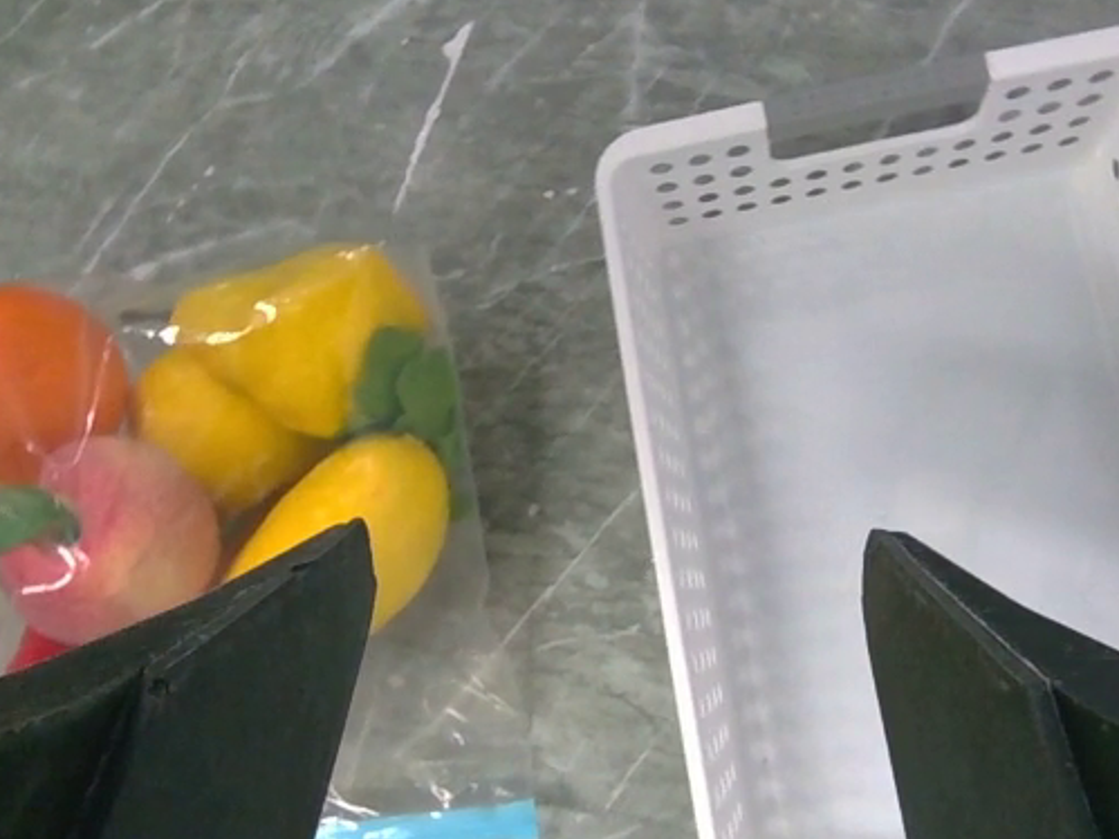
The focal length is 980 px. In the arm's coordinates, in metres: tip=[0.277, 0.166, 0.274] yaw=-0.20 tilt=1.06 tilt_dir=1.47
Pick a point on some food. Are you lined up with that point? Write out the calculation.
Food: at (7, 384)
Spot straight below the gripper: (755, 584)
Offset right in the picture ~ -0.252 m
Offset up in the picture ~ 0.068 m
Picture right, in the arm's axes = (cos(yaw), sin(yaw)) = (cos(-0.20), sin(-0.20)) = (0.980, -0.199)
Picture up, in the arm's axes = (-sin(yaw), cos(yaw)) = (0.199, 0.980)
Move = offset right * picture right + offset up * picture up = -0.252 * (0.980, -0.199) + 0.068 * (0.199, 0.980) = (-0.233, 0.117) m
New position = tip + move = (0.277, 0.166) + (-0.233, 0.117) = (0.044, 0.283) m
Length of the move = sqrt((-0.233)**2 + 0.117**2) = 0.261 m
Lined up (within 0.02 m)? 0.261 >= 0.02, so no
